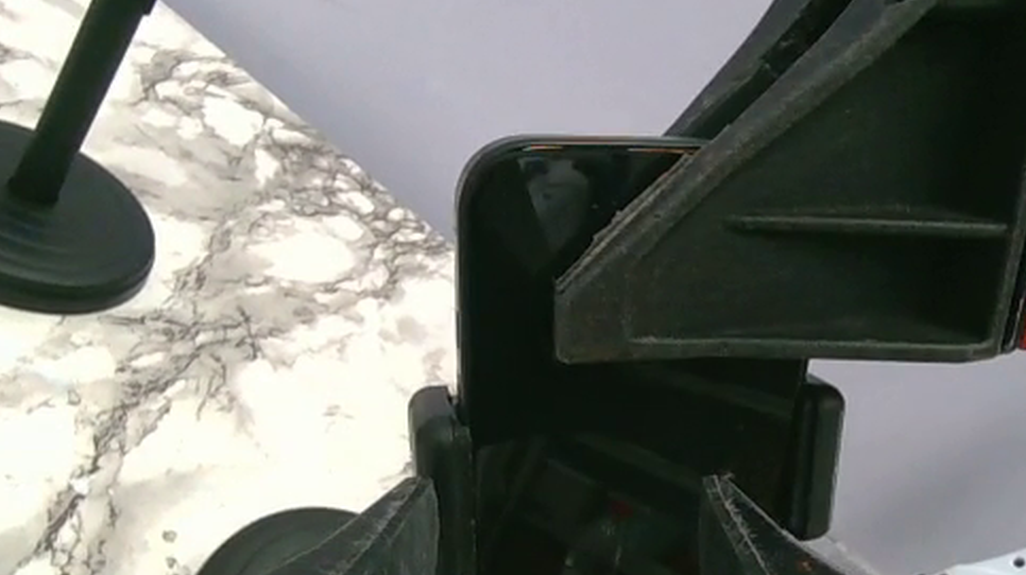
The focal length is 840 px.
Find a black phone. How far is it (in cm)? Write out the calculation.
Position in the image: (591, 455)
Endpoints: (474, 462), (830, 451)
Apparent span = √((830 − 474)² + (462 − 451)²) = 356 px
Actual span ≈ 7.4 cm
Depth = focal length × actual span / apparent span = 840 × 7.4 / 356 = 17.5 cm
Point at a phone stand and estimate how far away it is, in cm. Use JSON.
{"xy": [30, 228], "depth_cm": 36.0}
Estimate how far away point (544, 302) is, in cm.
15.1
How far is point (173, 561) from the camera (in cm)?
32.5
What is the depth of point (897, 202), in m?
0.149
